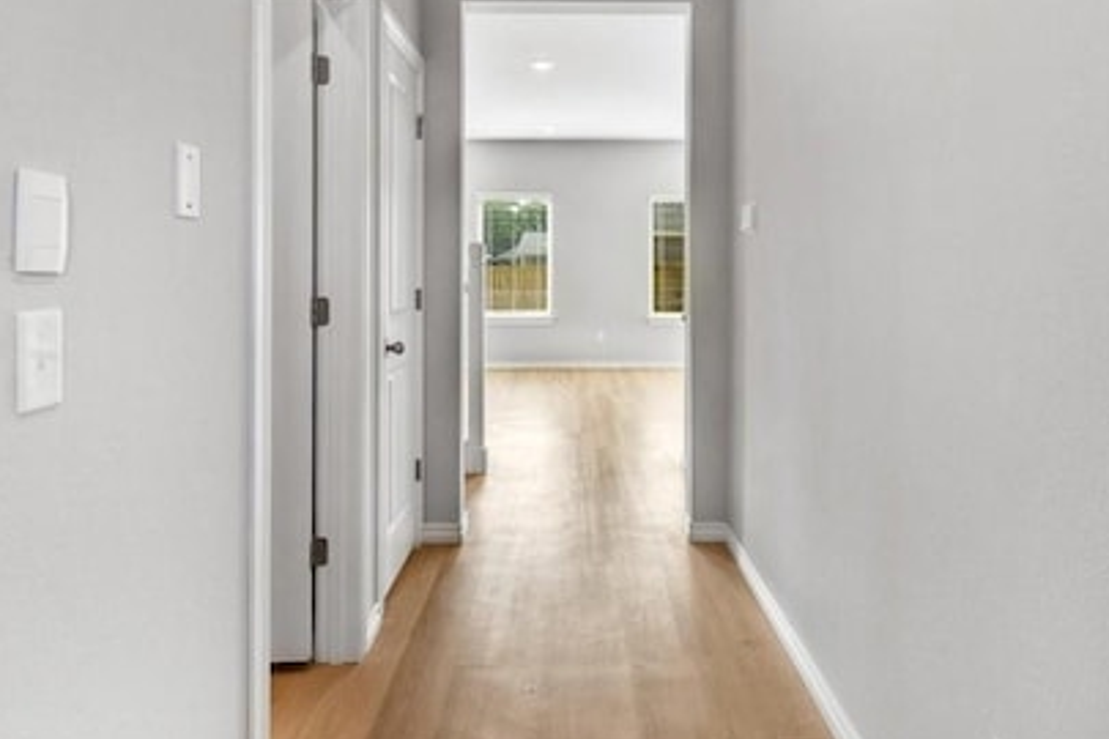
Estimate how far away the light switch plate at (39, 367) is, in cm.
104.2
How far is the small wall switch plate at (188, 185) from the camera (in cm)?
145.9
